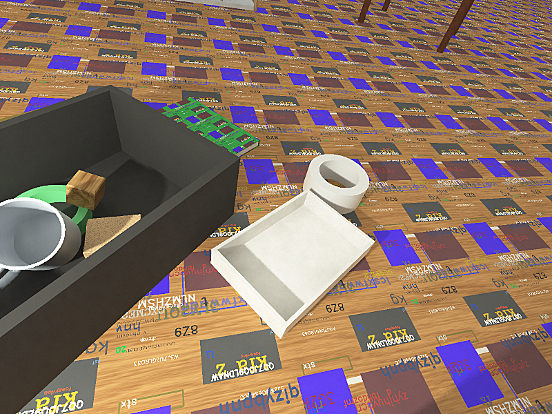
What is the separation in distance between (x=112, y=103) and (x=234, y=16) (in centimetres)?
89.9

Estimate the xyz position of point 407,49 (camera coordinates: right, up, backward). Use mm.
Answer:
(548, 658, -1310)

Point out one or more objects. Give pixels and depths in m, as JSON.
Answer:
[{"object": "tray", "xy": [290, 259], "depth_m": 0.480}, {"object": "block", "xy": [85, 190], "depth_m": 0.424}]

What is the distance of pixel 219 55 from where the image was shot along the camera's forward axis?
3.070ft

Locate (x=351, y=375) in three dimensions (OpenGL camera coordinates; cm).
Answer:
(9.2, -20.6, -38.3)

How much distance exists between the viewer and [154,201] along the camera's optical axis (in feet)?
1.67

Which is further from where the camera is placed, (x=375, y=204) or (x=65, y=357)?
(x=375, y=204)

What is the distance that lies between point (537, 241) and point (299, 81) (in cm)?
68.8

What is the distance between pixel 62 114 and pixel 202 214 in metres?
0.25

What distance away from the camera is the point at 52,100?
645 mm

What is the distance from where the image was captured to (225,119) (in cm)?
68.3

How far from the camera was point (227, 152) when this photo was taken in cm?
44.0

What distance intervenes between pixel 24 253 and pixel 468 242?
2.283ft

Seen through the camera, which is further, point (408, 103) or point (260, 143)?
point (408, 103)

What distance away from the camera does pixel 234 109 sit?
747mm

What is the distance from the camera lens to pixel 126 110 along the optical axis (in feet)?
1.63

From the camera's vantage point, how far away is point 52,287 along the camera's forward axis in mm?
272

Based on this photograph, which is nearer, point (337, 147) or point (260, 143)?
point (260, 143)
